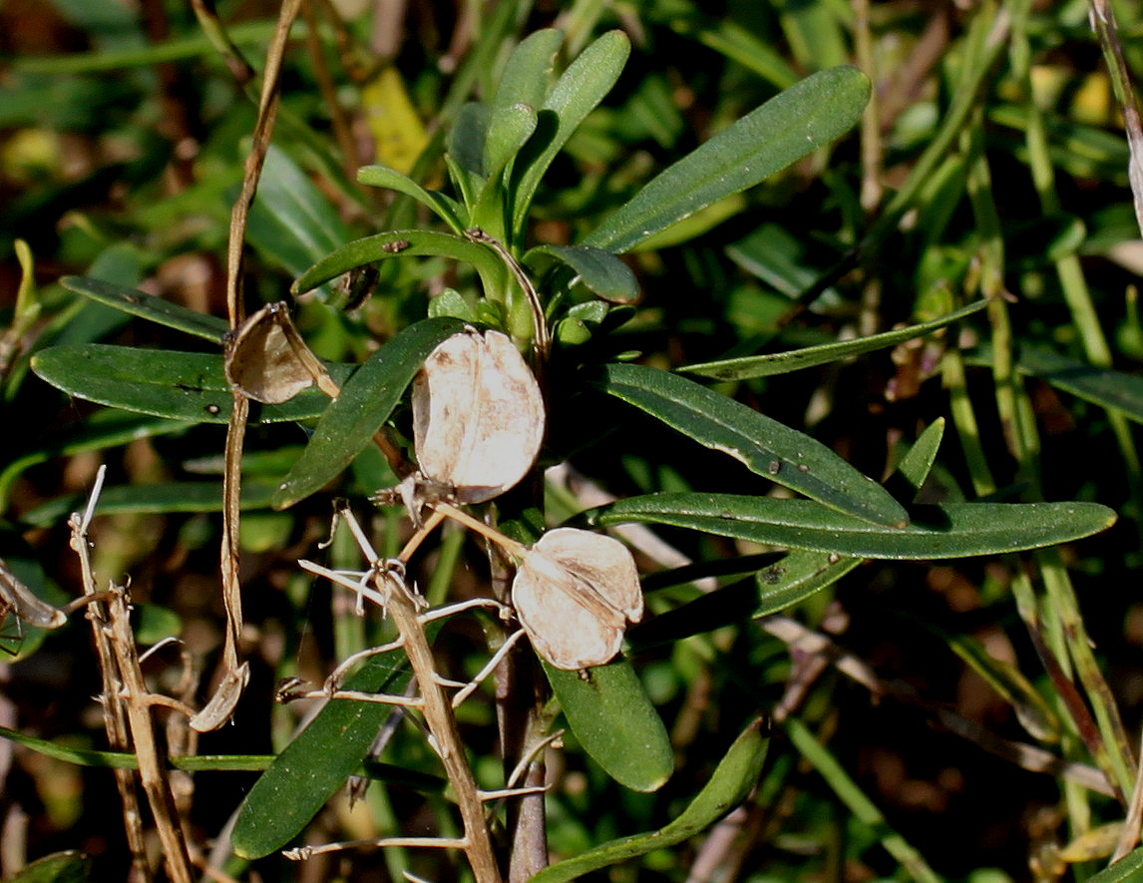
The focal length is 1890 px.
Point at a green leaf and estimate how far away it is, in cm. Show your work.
Location: (862, 534)
Endpoints: (592, 516), (1109, 525)
Size in the image = √((1109 − 592)² + (525 − 516)²) = 517 px
Physical size ≈ 2.7 cm
Distance from the camera = focal length × physical size ÷ size in the image = 1890 × 2.7 ÷ 517 = 9.9 cm
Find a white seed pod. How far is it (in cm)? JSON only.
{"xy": [477, 415], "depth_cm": 9.1}
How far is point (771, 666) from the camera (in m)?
0.14
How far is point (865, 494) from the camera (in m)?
0.09
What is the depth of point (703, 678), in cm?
14.5
